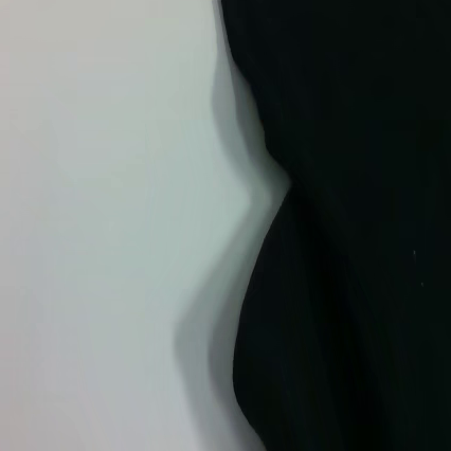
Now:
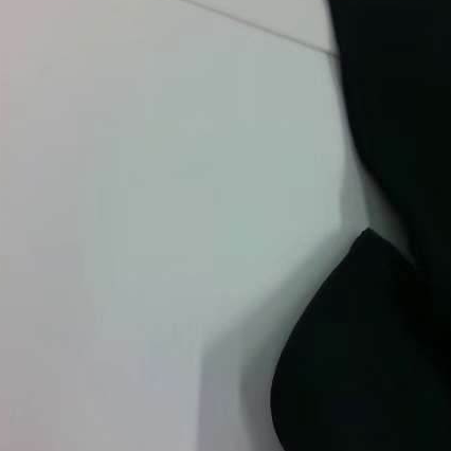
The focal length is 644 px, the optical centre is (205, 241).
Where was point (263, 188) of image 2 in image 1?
[110, 104]
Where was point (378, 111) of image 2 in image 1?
[258, 1]
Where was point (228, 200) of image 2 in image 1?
[64, 121]
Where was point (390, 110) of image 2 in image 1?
out of view
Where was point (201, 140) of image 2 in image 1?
[31, 50]
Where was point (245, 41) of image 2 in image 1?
out of view
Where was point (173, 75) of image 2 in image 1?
out of view
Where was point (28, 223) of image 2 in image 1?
out of view
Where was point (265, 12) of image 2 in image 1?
out of view
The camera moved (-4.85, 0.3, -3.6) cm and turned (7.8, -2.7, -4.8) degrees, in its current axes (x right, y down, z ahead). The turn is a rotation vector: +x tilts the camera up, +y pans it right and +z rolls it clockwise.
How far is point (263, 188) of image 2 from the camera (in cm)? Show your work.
Same point in image 1: (110, 104)
Lens distortion: small
Corrected for the turn = (110, 104) rotated by (-7.8, 2.7, 4.8) degrees = (150, 188)
Parallax in x = 150 - 263 = -113 px
Pixels from centre = 150 - 205 = -55 px
Depth = (focal length * move right - pixels from centre * move ahead) / parallax = (644 * (-4.85) - (-55) * (-3.6)) / (-113) = (-3123.4 - 198) / (-113) = -3321.4 / (-113) = 29.4 cm
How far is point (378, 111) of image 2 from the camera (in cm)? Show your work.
Same point in image 1: (258, 1)
Lens distortion: small
Corrected for the turn = (258, 1) rotated by (-7.8, 2.7, 4.8) degrees = (302, 102)
Parallax in x = 302 - 378 = -76 px
Pixels from centre = 302 - 205 = 97 px
Depth = (focal length * move right - pixels from centre * move ahead) / parallax = (644 * (-4.85) - 97 * (-3.6)) / (-76) = (-3123.4 - (-349.2)) / (-76) = -2774.2 / (-76) = 36.5 cm
